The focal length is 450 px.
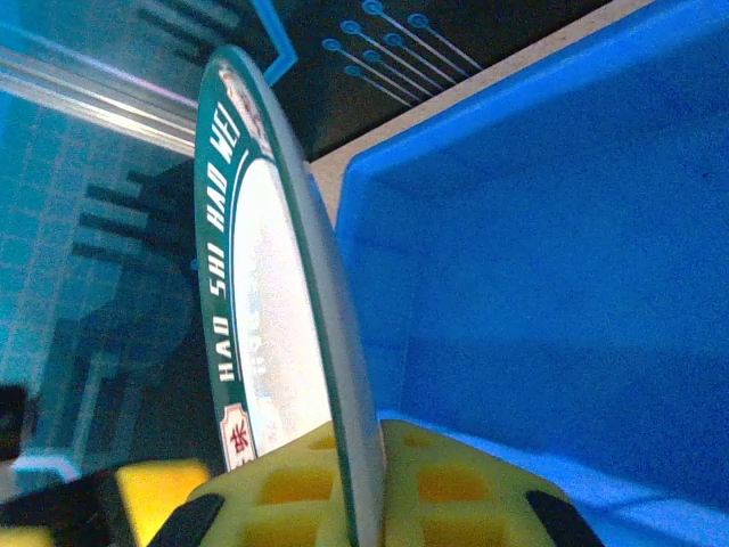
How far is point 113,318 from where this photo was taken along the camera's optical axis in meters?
0.64

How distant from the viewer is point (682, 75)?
0.759 feet

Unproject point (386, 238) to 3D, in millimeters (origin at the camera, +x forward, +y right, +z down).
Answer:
(431, 20, -38)

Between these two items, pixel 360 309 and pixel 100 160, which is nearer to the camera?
pixel 360 309

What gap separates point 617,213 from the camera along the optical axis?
0.29 m

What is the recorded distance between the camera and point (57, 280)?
1.979ft

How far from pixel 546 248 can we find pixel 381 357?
0.579ft

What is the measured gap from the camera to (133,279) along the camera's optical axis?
0.66 meters

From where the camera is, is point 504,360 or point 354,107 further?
point 354,107

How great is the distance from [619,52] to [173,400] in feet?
2.28

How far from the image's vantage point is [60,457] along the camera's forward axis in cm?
60.0

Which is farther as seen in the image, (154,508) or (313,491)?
(154,508)

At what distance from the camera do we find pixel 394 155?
376 millimetres

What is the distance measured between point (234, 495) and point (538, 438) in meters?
0.29

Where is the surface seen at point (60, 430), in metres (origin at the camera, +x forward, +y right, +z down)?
(0.601, -0.416, 0.207)

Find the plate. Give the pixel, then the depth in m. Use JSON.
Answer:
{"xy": [286, 286], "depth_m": 0.153}

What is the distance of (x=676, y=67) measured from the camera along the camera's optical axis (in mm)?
227

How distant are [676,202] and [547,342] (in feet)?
0.39
